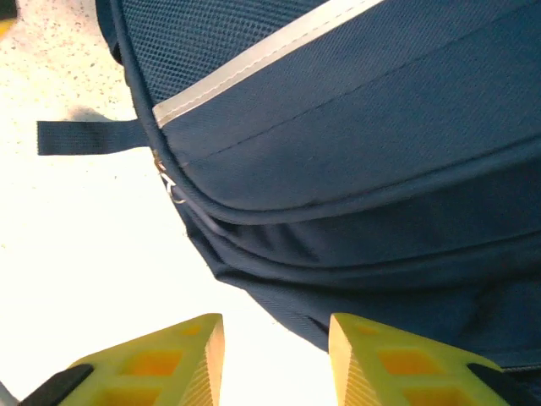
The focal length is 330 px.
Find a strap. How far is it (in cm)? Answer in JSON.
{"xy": [59, 137], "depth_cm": 25.4}
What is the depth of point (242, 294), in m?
0.214
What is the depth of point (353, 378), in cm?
7.1
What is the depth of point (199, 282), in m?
0.223
